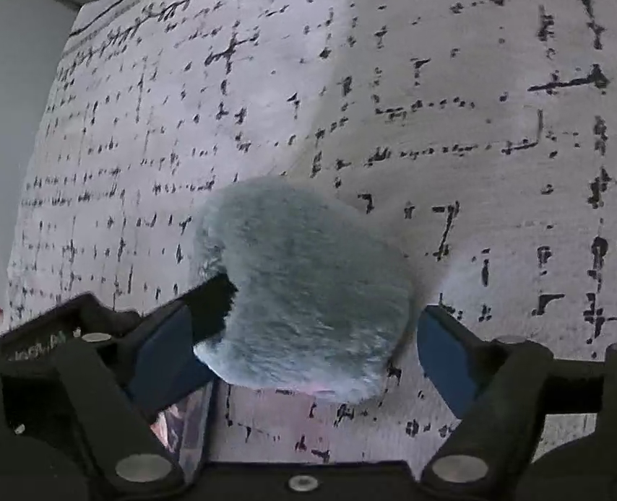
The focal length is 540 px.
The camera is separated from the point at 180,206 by 33.1 cm.
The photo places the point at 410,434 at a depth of 18.6 cm.
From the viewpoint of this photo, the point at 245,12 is 32.0 cm away.
